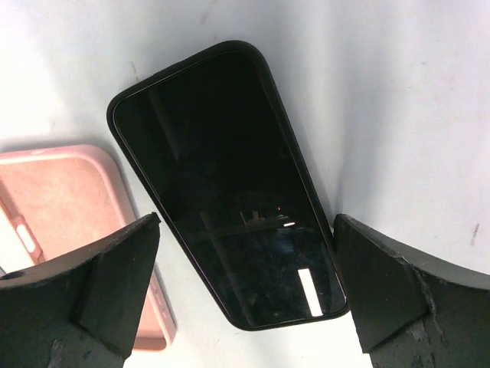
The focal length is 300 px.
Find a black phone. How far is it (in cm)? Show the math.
Position in the image: (230, 184)
Edges: (171, 231), (306, 166)
Size in pixels = sqrt((306 - 171)^2 + (231 - 166)^2) = 150 px
True size: about 7.7 cm
Distance from the camera = focal length * true size / size in pixels = 300 * 7.7 / 150 = 15.4 cm
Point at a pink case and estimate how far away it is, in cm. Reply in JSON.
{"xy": [69, 207], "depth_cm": 17.2}
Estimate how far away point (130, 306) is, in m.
0.114
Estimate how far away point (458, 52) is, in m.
0.113
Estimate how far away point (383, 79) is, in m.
0.122
